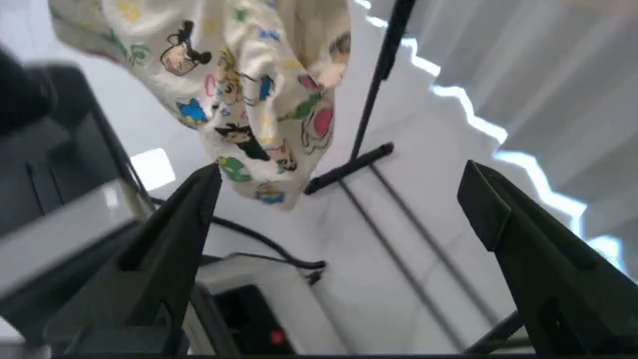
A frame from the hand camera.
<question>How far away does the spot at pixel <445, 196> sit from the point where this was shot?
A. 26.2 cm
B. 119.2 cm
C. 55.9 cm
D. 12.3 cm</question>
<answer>B. 119.2 cm</answer>
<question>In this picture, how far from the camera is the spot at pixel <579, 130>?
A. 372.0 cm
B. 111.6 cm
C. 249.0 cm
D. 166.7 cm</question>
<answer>B. 111.6 cm</answer>
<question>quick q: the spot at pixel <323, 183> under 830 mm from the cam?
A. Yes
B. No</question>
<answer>B. No</answer>
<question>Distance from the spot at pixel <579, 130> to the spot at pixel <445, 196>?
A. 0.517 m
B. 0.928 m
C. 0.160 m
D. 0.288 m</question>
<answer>A. 0.517 m</answer>
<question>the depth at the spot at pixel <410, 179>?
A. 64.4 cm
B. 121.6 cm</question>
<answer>B. 121.6 cm</answer>
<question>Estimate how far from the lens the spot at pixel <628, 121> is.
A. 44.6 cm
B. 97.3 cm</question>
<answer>B. 97.3 cm</answer>
